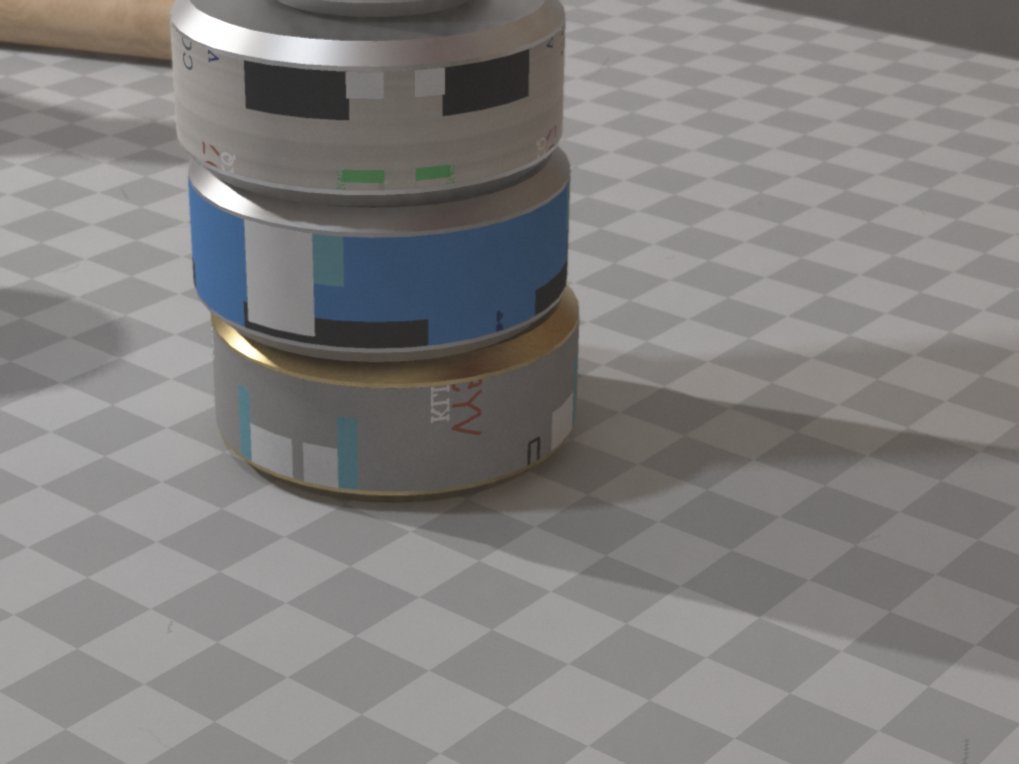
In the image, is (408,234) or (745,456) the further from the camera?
(745,456)

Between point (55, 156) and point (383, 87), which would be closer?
point (383, 87)

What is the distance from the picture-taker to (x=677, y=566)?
1.425 feet

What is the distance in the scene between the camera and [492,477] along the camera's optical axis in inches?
18.02

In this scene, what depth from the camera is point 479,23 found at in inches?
16.69

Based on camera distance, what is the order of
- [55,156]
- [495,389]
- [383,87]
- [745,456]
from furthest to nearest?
1. [55,156]
2. [745,456]
3. [495,389]
4. [383,87]

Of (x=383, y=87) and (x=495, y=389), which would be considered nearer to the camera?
(x=383, y=87)

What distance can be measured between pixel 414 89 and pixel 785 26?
0.426 metres

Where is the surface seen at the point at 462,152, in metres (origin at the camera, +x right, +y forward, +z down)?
(-0.010, 0.423, -0.047)

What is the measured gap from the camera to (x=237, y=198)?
0.435 m

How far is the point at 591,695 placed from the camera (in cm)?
39.1

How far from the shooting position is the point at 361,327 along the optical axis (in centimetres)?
43.3

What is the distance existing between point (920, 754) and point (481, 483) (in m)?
0.123

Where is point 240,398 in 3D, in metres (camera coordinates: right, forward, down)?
(-0.060, 0.460, 0.004)

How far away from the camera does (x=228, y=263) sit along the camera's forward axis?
1.447 ft

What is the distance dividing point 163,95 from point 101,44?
0.049 meters

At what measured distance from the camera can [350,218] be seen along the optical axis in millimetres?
425

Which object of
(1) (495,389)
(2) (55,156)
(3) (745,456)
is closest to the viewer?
(1) (495,389)

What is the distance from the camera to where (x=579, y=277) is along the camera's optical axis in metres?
0.577

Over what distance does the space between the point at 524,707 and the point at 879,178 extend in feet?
1.037

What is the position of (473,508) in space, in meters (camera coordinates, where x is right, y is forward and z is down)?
(-0.008, 0.456, 0.028)
